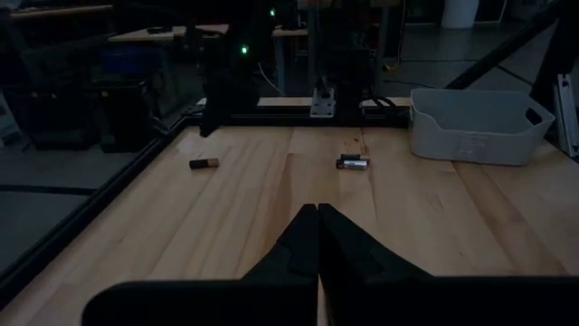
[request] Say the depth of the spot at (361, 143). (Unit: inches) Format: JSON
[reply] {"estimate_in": 22.0}
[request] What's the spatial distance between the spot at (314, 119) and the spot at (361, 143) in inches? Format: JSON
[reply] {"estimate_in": 4.8}
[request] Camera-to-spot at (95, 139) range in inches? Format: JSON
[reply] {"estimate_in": 99.5}
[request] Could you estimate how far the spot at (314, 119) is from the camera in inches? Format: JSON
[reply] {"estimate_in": 24.7}
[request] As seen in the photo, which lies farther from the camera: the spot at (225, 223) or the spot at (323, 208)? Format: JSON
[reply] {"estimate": "spot at (225, 223)"}
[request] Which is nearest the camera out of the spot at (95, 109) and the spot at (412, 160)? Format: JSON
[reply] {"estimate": "spot at (412, 160)"}
